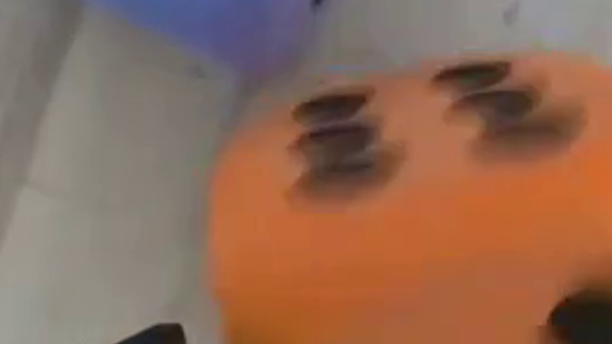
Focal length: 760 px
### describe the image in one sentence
A blurry close-up of a rounded orange surface with two columns of dark oval marks or holes, with part of a blue-purple object behind it and a pale grey surface around them.

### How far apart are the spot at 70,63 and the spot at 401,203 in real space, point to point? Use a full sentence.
The straight-line distance between the spot at 70,63 and the spot at 401,203 is 0.124 metres.

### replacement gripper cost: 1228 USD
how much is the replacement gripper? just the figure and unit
1228 USD

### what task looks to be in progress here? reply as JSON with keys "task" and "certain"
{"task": "unclear, camera is moving close to an orange object", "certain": false}

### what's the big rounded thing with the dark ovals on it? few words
unclear, maybe a plastic stool or large die

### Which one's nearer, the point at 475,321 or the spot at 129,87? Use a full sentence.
Between the point at 475,321 and the spot at 129,87, the one that comes first in depth is the point at 475,321.

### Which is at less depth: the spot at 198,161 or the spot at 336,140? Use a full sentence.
In this photo, of the spot at 198,161 and the spot at 336,140, the one closer to the camera is the spot at 336,140.

